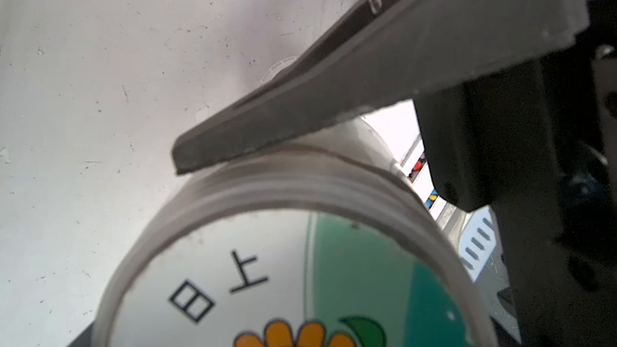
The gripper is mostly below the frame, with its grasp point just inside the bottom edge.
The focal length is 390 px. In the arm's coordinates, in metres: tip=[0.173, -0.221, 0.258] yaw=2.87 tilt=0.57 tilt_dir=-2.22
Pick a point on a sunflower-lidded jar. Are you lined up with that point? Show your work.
Sunflower-lidded jar: pixel (295, 329)
Spot straight below the gripper: (296, 337)
Gap right in the picture: about -0.005 m
Gap up in the picture: about 0.011 m
Picture right, in the arm's axes = (cos(yaw), sin(yaw)) = (cos(2.87), sin(2.87)) = (-0.963, 0.268)
Picture up, in the arm's axes = (-sin(yaw), cos(yaw)) = (-0.268, -0.963)
Move = gap right * picture right + gap up * picture up = -0.005 * (-0.963, 0.268) + 0.011 * (-0.268, -0.963) = (0.002, -0.012) m
New position = tip + move = (0.173, -0.221) + (0.002, -0.012) = (0.175, -0.233) m
Length of the move = sqrt(0.002^2 + (-0.012)^2) = 0.012 m
Lined up (within 0.02 m)? 0.012 < 0.02, so yes
